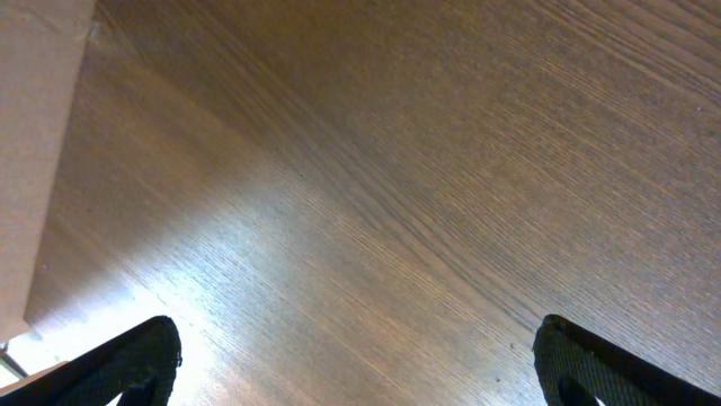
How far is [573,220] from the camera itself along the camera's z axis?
0.225 metres

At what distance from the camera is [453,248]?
0.254 metres

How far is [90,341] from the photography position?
42.2 centimetres

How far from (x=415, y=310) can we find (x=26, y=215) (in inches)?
16.39

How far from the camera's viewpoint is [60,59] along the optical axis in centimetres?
32.0

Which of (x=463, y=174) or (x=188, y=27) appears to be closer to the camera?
(x=463, y=174)

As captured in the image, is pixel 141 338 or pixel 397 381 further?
pixel 397 381

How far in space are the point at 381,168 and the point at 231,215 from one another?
14.0 centimetres

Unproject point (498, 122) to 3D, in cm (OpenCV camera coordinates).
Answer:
(8.5, -5.1, 22.7)

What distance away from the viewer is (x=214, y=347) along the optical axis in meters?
0.355

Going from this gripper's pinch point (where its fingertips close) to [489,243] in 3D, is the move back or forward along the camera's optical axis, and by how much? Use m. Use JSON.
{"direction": "forward", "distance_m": 0.150}

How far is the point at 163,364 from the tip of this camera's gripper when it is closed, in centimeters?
4.8

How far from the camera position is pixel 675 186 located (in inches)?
8.07

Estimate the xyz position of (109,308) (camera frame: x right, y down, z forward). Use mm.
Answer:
(-276, 114, 396)

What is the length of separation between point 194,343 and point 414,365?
0.731ft

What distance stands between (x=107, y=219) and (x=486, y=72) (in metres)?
0.373

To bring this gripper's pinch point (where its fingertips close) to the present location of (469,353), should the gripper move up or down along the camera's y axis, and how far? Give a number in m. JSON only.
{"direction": "down", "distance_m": 0.076}

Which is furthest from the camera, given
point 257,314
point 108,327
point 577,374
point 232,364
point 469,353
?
point 108,327

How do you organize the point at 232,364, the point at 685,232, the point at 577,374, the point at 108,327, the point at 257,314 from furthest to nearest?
the point at 108,327 → the point at 232,364 → the point at 257,314 → the point at 685,232 → the point at 577,374

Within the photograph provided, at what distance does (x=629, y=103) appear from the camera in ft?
0.666

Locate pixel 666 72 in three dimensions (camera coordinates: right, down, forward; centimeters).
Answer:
(16.4, -7.1, 19.5)

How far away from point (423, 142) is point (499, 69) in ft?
0.209

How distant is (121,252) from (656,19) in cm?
46.2

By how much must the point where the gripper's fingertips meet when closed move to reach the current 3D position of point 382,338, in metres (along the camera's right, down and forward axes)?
(0.017, 0.073, 0.195)

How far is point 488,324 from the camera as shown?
0.258 meters

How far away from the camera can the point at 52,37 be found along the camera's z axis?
0.307m

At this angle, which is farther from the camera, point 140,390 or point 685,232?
point 685,232
